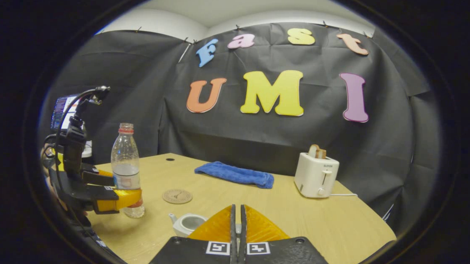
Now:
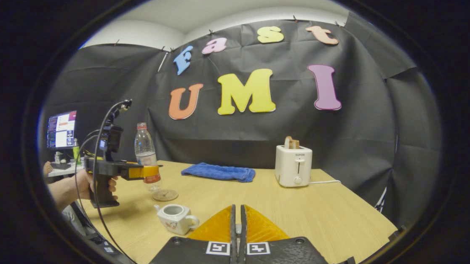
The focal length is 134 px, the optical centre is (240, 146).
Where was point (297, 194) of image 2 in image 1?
[318, 205]
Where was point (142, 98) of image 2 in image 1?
[160, 86]
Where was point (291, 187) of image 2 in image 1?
[312, 198]
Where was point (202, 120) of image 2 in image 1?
[222, 116]
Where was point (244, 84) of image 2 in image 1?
[271, 83]
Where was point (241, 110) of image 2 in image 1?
[266, 110]
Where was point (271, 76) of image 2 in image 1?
[301, 79]
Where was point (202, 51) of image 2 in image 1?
[228, 45]
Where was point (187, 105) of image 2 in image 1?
[207, 99]
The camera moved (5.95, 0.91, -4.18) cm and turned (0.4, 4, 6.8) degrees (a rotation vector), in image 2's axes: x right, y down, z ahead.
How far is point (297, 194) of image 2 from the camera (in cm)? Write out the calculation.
In image 1: (318, 205)
Lens distortion: too large to triangulate
Depth by eye ≈ 39.3 cm
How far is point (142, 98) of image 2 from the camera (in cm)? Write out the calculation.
In image 1: (160, 86)
Lens distortion: too large to triangulate
Depth by eye ≈ 88.1 cm
